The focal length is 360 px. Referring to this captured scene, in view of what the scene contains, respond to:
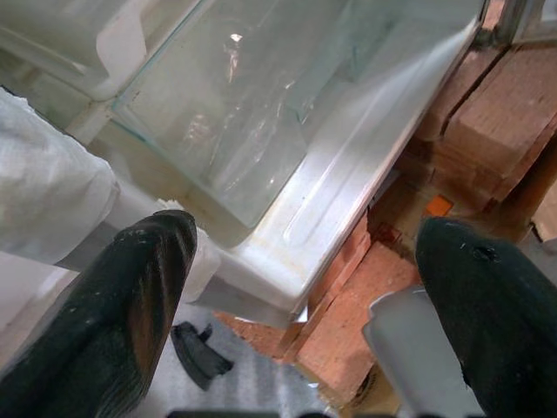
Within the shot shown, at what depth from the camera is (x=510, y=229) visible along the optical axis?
490mm

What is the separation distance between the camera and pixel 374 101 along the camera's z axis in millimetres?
391

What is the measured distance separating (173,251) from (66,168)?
4.4 centimetres

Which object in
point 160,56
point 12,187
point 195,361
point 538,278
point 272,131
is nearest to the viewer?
point 538,278

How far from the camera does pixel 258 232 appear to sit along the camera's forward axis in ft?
1.19

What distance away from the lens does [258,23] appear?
0.25 m

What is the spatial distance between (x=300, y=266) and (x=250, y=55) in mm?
195

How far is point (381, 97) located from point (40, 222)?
14.54 inches

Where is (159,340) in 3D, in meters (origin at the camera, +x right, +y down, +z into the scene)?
(-0.029, 0.031, 0.082)

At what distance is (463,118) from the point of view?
0.42m

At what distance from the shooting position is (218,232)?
1.065ft

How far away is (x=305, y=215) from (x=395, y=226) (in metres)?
0.27

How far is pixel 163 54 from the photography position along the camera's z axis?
0.626 feet

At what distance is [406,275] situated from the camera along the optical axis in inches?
19.25

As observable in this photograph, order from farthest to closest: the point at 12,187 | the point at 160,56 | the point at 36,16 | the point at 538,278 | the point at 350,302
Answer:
the point at 350,302 → the point at 160,56 → the point at 36,16 → the point at 12,187 → the point at 538,278

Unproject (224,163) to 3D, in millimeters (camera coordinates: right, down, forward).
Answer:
(-48, -38, 295)

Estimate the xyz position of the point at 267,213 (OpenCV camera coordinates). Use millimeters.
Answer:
(-14, 6, 368)

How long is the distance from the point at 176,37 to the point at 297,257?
223 mm

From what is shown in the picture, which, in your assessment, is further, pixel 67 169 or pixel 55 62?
pixel 55 62

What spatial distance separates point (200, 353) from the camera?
23.87 inches

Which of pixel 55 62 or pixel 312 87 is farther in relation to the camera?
pixel 312 87

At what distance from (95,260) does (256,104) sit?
246 mm
